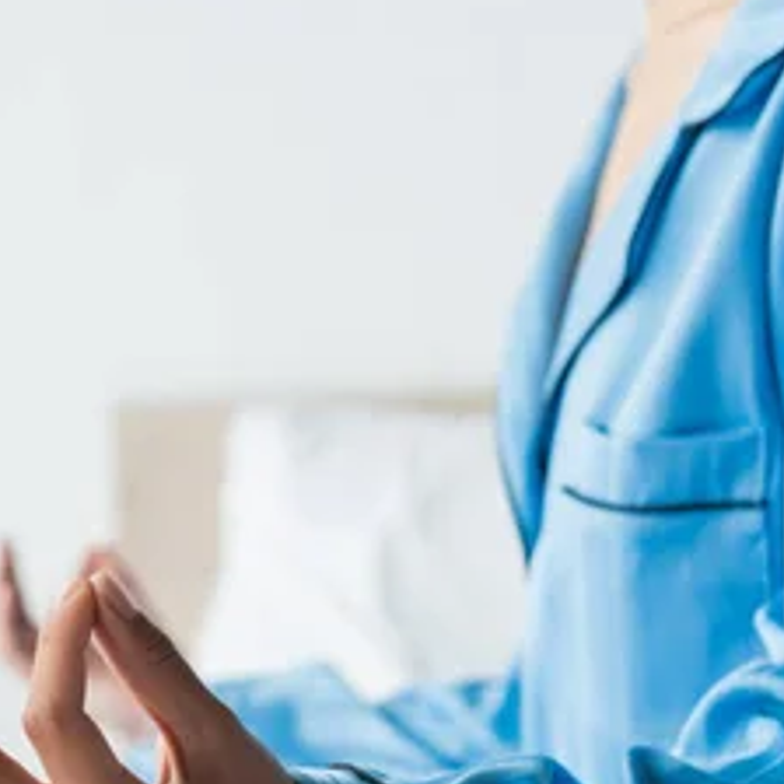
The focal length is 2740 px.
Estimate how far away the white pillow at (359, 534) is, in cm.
242.2
